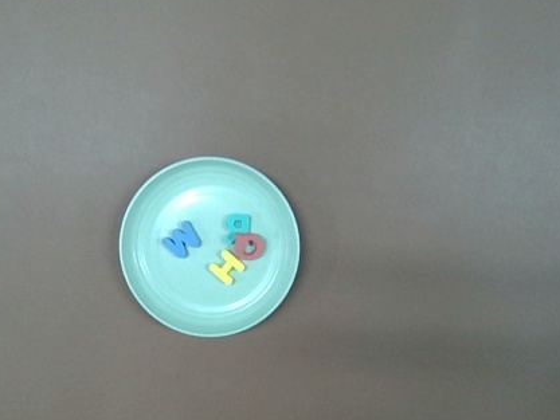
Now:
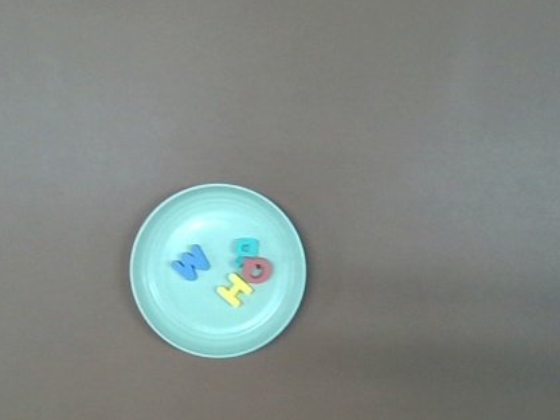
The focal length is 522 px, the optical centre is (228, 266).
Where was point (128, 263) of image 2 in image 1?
[117, 241]
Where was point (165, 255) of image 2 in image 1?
[156, 232]
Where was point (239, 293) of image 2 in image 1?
[232, 270]
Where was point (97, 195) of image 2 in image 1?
[85, 171]
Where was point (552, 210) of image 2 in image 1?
[557, 181]
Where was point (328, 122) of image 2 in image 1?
[322, 92]
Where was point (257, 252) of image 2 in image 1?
[249, 228]
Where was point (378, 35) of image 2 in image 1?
[373, 0]
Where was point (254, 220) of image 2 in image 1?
[246, 195]
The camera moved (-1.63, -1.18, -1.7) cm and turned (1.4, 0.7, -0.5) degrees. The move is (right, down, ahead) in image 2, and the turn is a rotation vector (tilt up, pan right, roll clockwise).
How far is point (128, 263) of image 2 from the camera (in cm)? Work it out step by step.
Same point in image 1: (117, 241)
Lens distortion: small
With the camera's turn undone = (117, 241) rotated by (-1.4, -0.7, 0.5) degrees = (111, 253)
Disparity in x = 111 − 128 = -17 px
Pixels from centre = 111 − 228 = -117 px
Depth = (focal length × move right − pixels from centre × move ahead) ÷ disparity = (522 × (-1.63) − (-117) × (-1.7)) ÷ (-17) = (-850.86 − 198.9) ÷ (-17) = -1049.76 ÷ (-17) = 61.8 cm
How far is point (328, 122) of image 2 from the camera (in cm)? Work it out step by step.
Same point in image 1: (322, 92)
Lens distortion: small
With the camera's turn undone = (322, 92) rotated by (-1.4, -0.7, 0.5) degrees = (316, 107)
Disparity in y = 107 − 122 = -15 px
Pixels from centre = 107 − 266 = -159 px
Depth = (focal length × move down − pixels from centre × move ahead) ÷ disparity = (522 × (-1.18) − (-159) × (-1.7)) ÷ (-15) = (-615.96 − 270.3) ÷ (-15) = -886.26 ÷ (-15) = 59.1 cm
